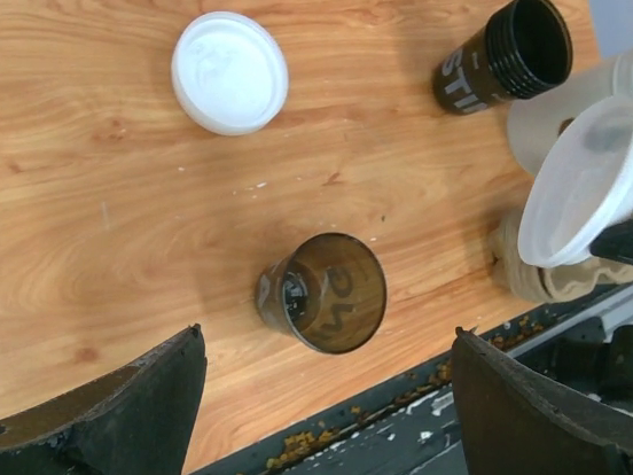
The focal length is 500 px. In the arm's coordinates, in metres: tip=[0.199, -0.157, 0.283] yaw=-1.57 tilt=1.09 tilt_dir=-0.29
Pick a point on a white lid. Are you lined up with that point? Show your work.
White lid: pixel (231, 79)
Spot straight below the gripper: (159, 338)
Gap right in the picture ≈ 0.038 m
Gap up in the picture ≈ 0.209 m
Picture right, in the arm's axes = (cos(yaw), sin(yaw)) = (cos(-1.57), sin(-1.57)) = (0.001, -1.000)
Picture up, in the arm's axes = (-sin(yaw), cos(yaw)) = (1.000, 0.001)
Move = gap right * picture right + gap up * picture up = 0.038 * (0.001, -1.000) + 0.209 * (1.000, 0.001) = (0.209, -0.038) m
Goal = tip + move = (0.199, -0.157) + (0.209, -0.038) = (0.408, -0.195) m
Length of the move = sqrt(0.209^2 + (-0.038)^2) = 0.212 m
Lined up (within 0.02 m)? 0.212 >= 0.02, so no
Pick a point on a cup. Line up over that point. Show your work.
Cup: pixel (321, 289)
Spot straight below the gripper: (159, 338)
Gap right in the picture ≈ 0.134 m
Gap up in the picture ≈ 0.046 m
Picture right, in the arm's axes = (cos(yaw), sin(yaw)) = (cos(-1.57), sin(-1.57)) = (0.001, -1.000)
Picture up, in the arm's axes = (-sin(yaw), cos(yaw)) = (1.000, 0.001)
Move = gap right * picture right + gap up * picture up = 0.134 * (0.001, -1.000) + 0.046 * (1.000, 0.001) = (0.046, -0.134) m
Goal = tip + move = (0.199, -0.157) + (0.046, -0.134) = (0.245, -0.291) m
Length of the move = sqrt(0.046^2 + (-0.134)^2) = 0.142 m
Already lined up (within 0.02 m)? 0.142 >= 0.02, so no
